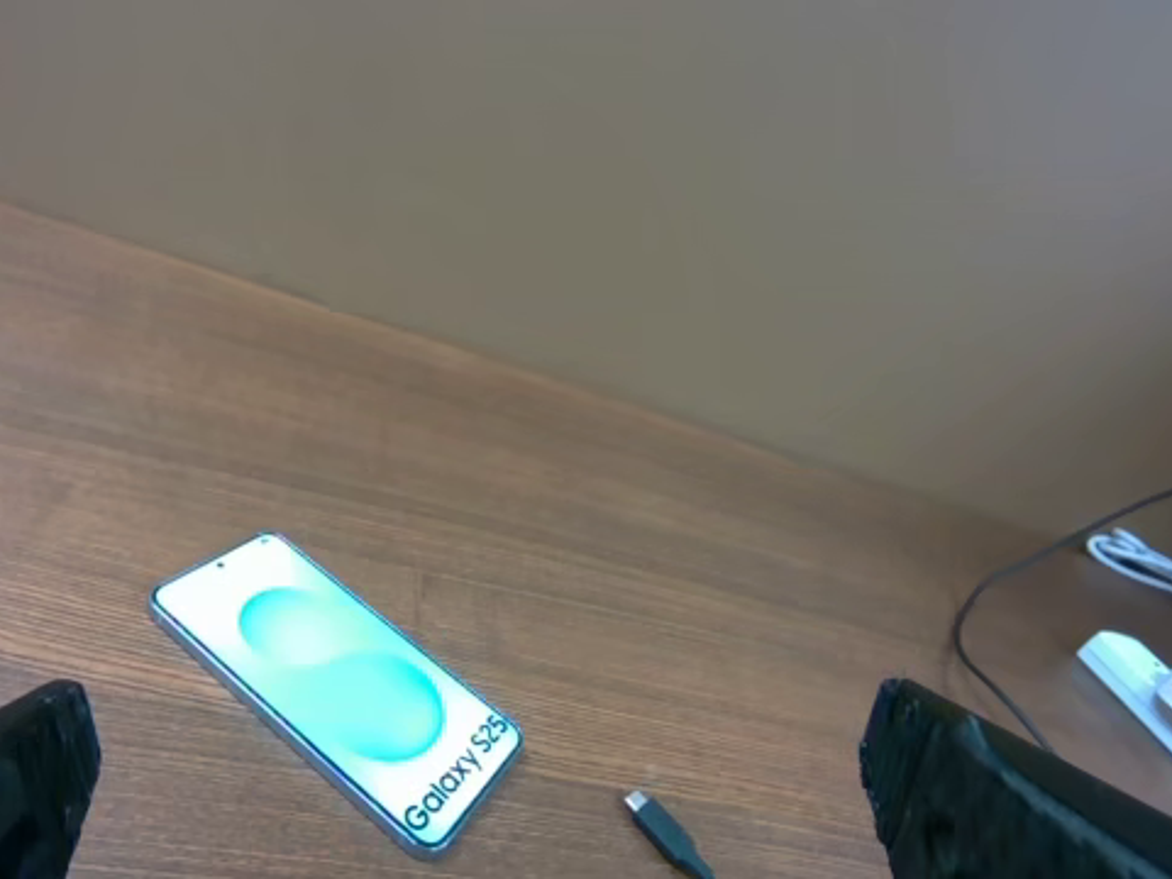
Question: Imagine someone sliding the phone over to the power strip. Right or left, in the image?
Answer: Right.

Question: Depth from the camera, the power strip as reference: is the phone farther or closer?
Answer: Closer.

